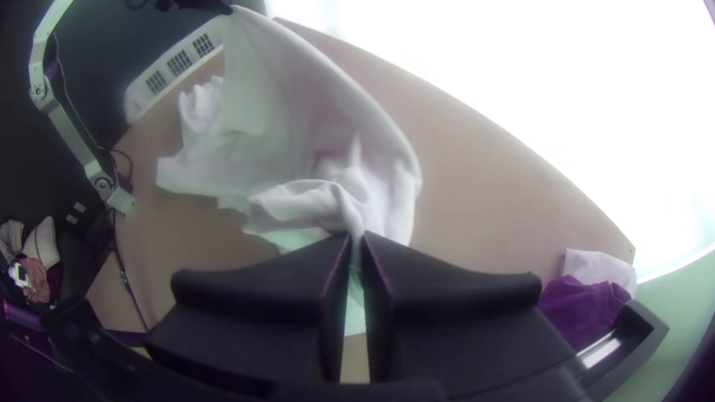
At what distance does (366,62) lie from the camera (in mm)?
549

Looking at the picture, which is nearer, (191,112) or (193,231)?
(193,231)

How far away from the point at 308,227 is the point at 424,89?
456 mm

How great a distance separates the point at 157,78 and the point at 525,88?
130.6 centimetres

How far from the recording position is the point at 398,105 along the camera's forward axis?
475 mm

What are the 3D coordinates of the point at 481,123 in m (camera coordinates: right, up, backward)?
(0.234, 0.090, -0.441)

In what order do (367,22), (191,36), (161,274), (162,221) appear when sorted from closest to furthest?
(161,274) → (162,221) → (367,22) → (191,36)

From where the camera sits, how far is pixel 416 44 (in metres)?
0.585

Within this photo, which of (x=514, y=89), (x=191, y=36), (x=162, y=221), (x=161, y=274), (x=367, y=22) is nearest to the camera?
(x=161, y=274)

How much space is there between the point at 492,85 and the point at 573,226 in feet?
1.137

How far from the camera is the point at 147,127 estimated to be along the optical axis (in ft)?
1.747

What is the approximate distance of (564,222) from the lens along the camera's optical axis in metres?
0.330

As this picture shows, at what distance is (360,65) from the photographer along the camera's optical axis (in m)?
0.542

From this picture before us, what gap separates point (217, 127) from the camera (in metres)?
0.456

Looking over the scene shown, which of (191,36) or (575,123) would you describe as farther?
(191,36)

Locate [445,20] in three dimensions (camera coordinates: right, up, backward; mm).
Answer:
(200, 344, -488)

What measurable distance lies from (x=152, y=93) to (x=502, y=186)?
1.278 m

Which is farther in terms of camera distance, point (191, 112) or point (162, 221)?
point (191, 112)

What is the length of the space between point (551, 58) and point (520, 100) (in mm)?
131

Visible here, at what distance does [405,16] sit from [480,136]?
36.2 cm

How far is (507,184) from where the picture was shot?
37.6cm

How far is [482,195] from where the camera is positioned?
1.223 feet

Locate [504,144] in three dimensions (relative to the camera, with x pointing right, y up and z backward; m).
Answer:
(0.269, 0.049, -0.415)
